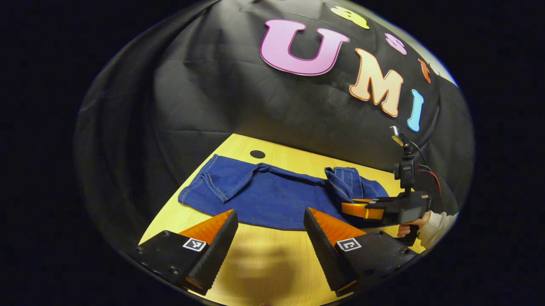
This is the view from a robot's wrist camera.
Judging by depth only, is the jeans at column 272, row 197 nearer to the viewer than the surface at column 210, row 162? Yep.
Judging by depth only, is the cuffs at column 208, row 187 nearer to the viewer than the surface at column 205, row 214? Nope.
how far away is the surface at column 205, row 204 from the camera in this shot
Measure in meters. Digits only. 0.229
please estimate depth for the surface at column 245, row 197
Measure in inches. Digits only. 10.8
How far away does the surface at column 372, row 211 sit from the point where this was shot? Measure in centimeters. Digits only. 19.0
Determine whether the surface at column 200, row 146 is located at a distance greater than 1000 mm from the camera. Nope.
